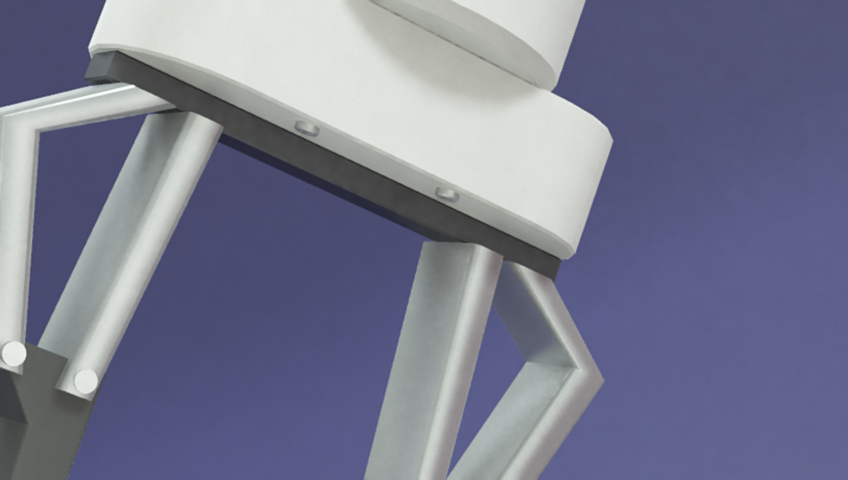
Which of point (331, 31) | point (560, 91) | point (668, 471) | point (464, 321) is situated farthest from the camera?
point (560, 91)

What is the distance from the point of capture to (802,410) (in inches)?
62.59

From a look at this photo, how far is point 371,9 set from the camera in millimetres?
423

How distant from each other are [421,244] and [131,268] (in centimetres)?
124.5

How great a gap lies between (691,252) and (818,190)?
114 mm

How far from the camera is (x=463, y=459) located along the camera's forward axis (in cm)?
47.1

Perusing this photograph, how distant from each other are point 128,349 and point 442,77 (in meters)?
1.21

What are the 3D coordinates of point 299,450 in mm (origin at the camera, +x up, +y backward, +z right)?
(-152, -1576, -90)

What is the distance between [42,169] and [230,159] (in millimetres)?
145

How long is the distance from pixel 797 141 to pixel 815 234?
82mm

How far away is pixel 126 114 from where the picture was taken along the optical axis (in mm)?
411

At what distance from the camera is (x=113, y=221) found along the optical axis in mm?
423

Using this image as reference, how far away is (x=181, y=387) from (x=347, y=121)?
1.20m

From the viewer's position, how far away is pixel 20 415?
0.41m

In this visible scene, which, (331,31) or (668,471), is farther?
(668,471)

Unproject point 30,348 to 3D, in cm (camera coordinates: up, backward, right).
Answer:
(-2.0, -40.4, -7.3)

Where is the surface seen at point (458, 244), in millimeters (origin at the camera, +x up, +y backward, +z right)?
(-1, -455, 7)

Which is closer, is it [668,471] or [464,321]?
[464,321]

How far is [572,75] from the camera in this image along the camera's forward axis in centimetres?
172.4

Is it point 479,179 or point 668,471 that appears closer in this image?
point 479,179

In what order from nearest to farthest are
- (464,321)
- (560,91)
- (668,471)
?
(464,321), (668,471), (560,91)

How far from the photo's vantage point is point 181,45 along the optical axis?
0.41 metres

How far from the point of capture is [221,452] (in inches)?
62.04
